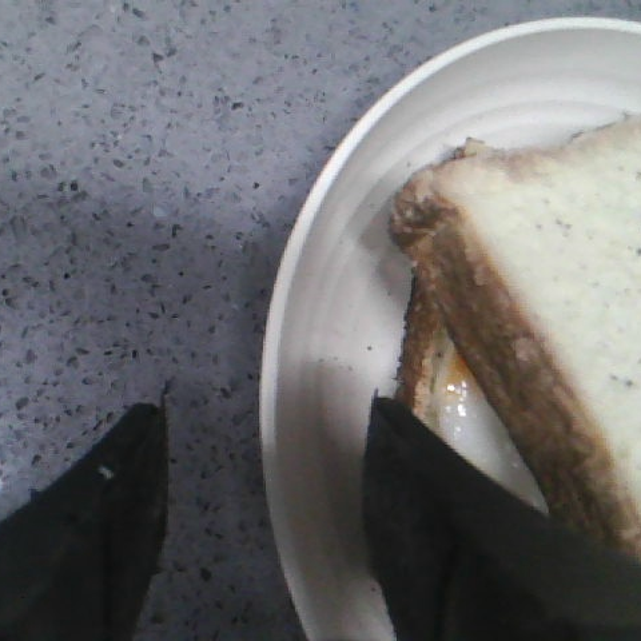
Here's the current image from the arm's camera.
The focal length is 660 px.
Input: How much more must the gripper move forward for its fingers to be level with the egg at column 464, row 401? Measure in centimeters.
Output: Approx. 2.8 centimeters.
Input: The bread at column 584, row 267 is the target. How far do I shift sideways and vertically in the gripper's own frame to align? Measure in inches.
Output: Right: 2.5 inches; up: 1.2 inches.
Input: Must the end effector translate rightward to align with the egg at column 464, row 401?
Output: Yep.
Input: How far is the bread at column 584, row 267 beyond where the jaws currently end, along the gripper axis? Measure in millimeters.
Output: Approx. 26 millimeters.
